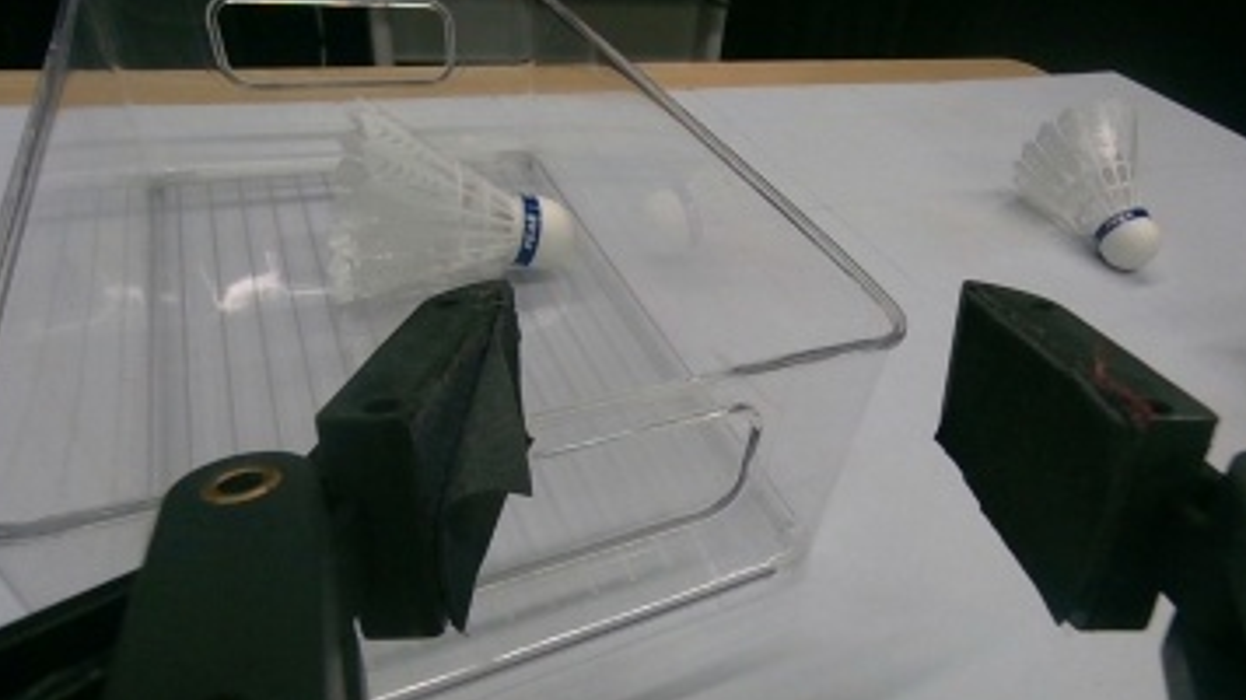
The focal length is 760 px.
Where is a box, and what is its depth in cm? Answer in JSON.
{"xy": [162, 341], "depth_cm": 23.2}
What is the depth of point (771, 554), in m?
0.194
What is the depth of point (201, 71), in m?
0.293
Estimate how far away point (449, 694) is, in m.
0.163
